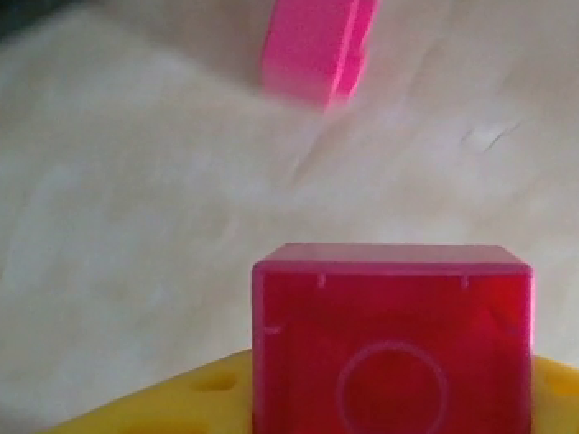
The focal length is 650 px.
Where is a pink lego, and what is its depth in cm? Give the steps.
Pixel: (393, 347)
Edge pixels: (254, 394), (530, 394)
Size in the image = 530 - 254 = 276 px
Physical size ~ 3.0 cm
Depth = focal length * physical size / size in the image = 650 * 3.0 / 276 = 7.1 cm
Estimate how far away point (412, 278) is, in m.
0.070
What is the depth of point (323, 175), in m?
0.182
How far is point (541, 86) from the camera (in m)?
0.197
